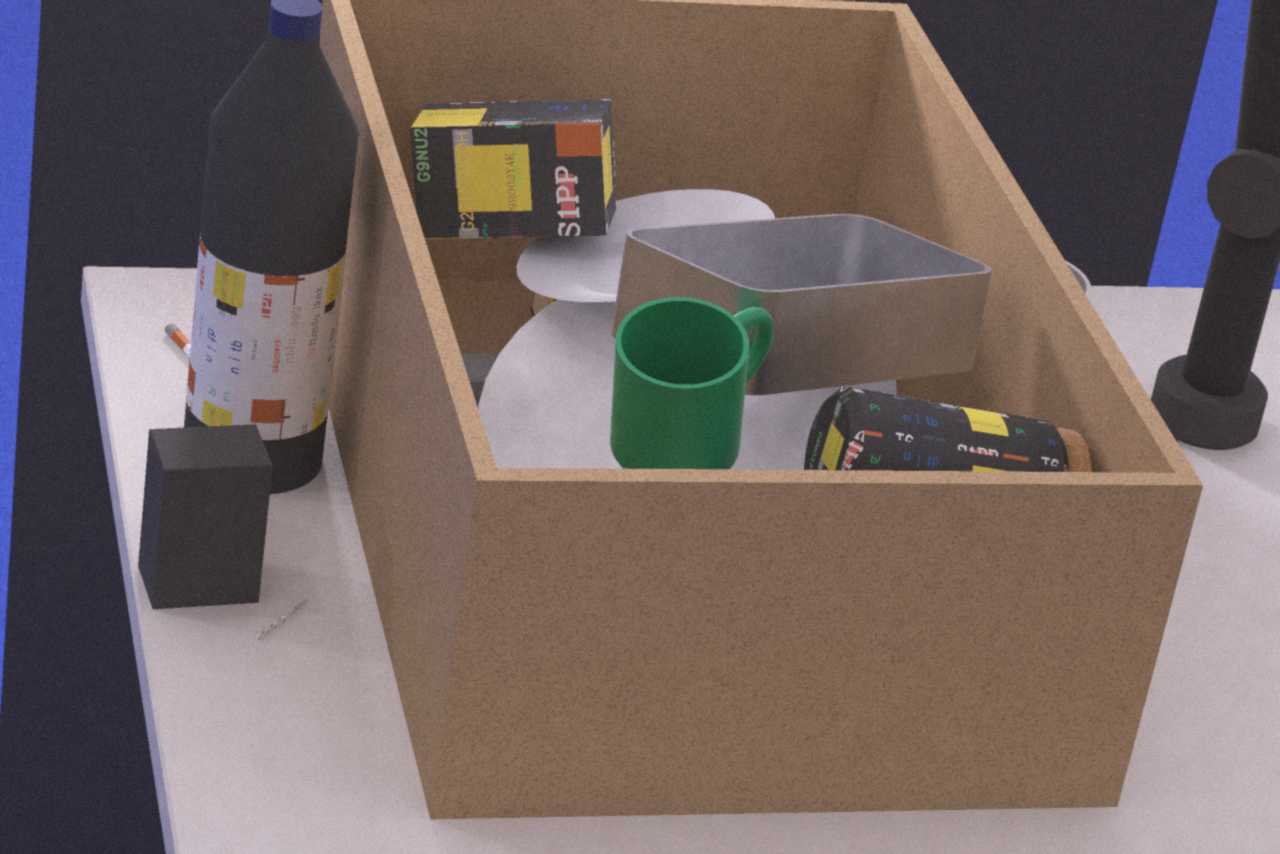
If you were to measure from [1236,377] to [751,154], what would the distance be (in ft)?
1.193

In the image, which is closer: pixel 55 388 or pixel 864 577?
pixel 864 577

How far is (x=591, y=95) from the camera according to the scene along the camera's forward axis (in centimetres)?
235.0

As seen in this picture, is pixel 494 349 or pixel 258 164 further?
pixel 494 349

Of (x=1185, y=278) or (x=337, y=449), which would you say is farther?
(x=1185, y=278)

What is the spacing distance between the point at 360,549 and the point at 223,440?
0.456 ft

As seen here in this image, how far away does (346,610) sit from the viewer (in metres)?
2.054

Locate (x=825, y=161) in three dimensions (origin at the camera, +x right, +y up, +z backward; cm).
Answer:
(12.9, 18.4, -241.5)

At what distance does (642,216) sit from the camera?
230.1 cm

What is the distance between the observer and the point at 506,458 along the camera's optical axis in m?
2.153

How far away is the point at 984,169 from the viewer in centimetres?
218.7

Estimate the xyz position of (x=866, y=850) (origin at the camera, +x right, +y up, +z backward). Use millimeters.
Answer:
(125, -234, -1928)

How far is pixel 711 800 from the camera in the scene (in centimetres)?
193.1

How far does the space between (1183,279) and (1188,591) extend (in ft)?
7.516

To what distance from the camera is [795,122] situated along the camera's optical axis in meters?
2.394

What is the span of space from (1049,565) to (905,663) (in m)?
0.095

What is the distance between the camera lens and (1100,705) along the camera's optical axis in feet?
6.405

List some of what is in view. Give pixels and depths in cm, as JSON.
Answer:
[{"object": "box", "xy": [514, 169], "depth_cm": 224.1}]
